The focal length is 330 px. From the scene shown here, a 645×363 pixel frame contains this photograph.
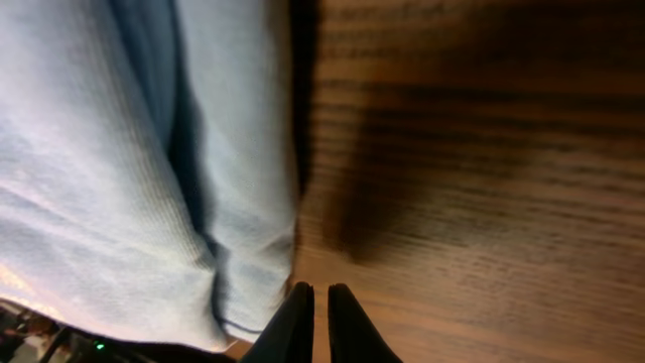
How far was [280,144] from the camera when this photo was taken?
0.071m

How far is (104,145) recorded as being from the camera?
0.065m

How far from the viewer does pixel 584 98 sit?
0.155 ft

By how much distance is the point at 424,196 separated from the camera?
72 millimetres

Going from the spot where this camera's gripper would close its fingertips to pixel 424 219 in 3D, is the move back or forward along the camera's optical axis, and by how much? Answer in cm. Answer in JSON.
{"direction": "back", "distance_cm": 1.8}

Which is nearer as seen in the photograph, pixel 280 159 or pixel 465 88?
pixel 465 88

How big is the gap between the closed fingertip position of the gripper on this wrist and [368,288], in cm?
2.2

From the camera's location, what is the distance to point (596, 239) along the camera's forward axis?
62 mm

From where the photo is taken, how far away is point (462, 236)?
0.248ft

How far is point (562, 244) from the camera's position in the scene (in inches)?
2.59

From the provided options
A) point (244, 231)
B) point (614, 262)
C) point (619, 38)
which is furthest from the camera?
point (244, 231)

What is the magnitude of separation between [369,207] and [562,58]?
0.160 ft

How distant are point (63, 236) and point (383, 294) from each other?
0.097 metres

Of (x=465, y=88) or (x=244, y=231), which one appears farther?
(x=244, y=231)

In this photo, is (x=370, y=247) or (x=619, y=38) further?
(x=370, y=247)

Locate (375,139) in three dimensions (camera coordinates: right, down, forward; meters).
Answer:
(0.011, -0.008, 0.067)

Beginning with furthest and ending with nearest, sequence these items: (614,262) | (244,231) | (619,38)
(244,231) → (614,262) → (619,38)

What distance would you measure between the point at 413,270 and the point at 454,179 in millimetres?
37

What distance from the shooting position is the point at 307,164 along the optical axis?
0.080 metres

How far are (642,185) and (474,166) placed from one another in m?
0.025

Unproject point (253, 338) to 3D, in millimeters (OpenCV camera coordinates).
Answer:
(-25, 60, 124)

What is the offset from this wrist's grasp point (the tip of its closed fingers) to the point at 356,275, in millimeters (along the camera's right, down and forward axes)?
(12, -4, 12)

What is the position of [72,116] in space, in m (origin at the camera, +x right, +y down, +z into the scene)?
(-0.047, -0.012, 0.061)

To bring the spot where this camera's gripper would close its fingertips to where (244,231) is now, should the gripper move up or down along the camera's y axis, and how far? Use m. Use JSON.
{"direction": "up", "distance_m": 0.021}

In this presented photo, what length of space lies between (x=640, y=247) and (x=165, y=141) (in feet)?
0.315

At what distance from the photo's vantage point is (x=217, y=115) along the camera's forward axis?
0.064 m

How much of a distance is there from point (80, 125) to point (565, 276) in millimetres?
105
